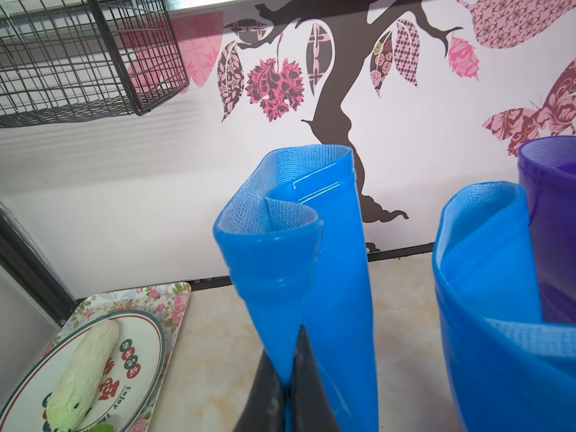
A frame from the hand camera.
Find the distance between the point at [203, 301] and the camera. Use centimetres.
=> 43.8 centimetres
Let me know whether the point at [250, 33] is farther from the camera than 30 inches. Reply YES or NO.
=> NO
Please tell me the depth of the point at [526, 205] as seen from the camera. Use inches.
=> 5.5 inches
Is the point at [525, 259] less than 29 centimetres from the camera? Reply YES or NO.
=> YES
